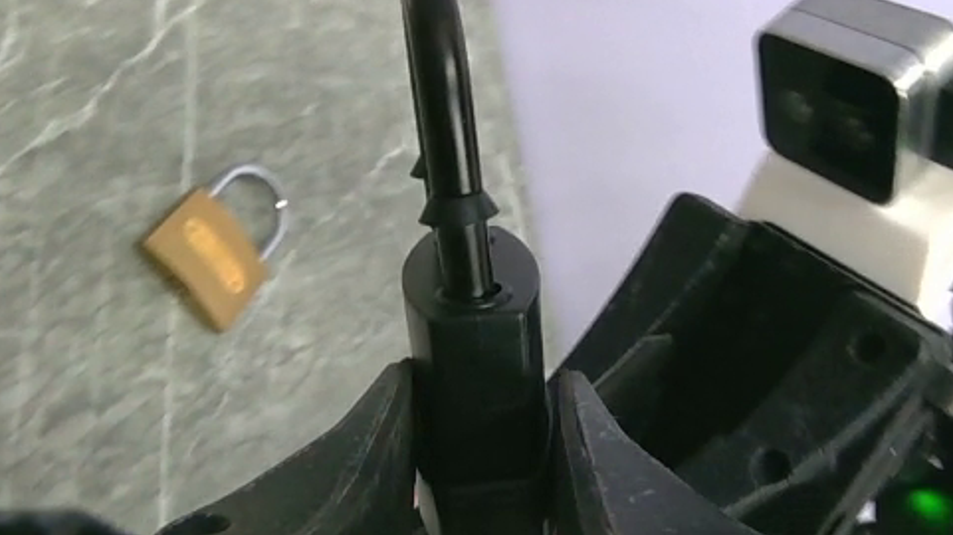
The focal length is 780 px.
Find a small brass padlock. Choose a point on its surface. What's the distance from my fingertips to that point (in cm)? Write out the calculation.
Where the fingertips would meet: pixel (495, 386), depth ~ 14.9 cm
Small brass padlock: pixel (201, 248), depth ~ 41.9 cm
Forward = object depth - fingertip depth = 41.9 - 14.9 = 27.0 cm
Right of the fingertips ~ -17.0 cm
Down from the fingertips ~ -4.2 cm
Straight-line distance = sqrt(forward**2 + right**2 + down**2) = sqrt(27.0**2 + (-17.0)**2 + (-4.2)**2) = 32.2 cm
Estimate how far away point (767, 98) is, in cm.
19.4
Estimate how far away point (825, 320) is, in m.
0.178
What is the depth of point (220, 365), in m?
0.443
